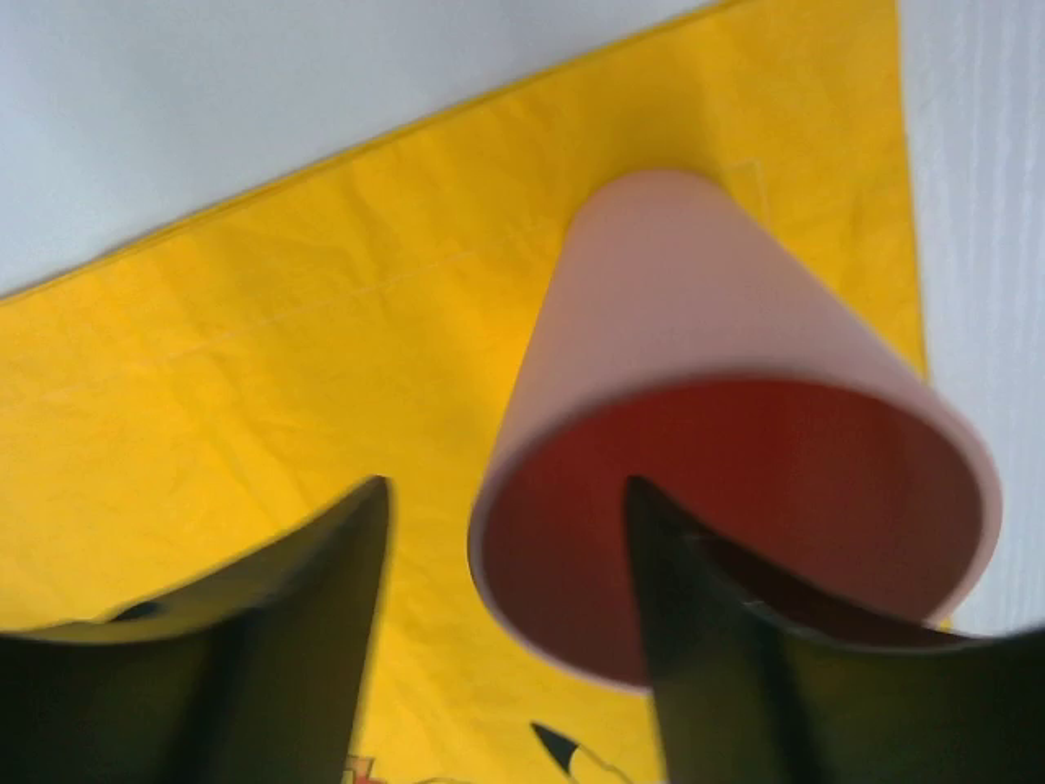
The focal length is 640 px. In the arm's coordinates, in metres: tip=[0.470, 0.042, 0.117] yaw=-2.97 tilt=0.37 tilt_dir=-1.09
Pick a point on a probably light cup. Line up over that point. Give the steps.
Probably light cup: at (702, 327)
Going straight down, the gripper lands at: (506, 484)
Offset right in the image ≈ 0.035 m
Offset up in the image ≈ 0.051 m
Image right, in the arm's axes = (cos(yaw), sin(yaw)) = (cos(-2.97), sin(-2.97)) = (-0.985, -0.171)
Image up, in the arm's axes = (-sin(yaw), cos(yaw)) = (0.171, -0.985)
Move = offset right × image right + offset up × image up = 0.035 × (-0.985, -0.171) + 0.051 × (0.171, -0.985) = (-0.026, -0.056) m
New position = tip + move = (0.470, 0.042) + (-0.026, -0.056) = (0.444, -0.014) m
Length of the move = √((-0.026)² + (-0.056)²) = 0.062 m
Lined up already (within 0.02 m)? 0.062 ≥ 0.02, so no
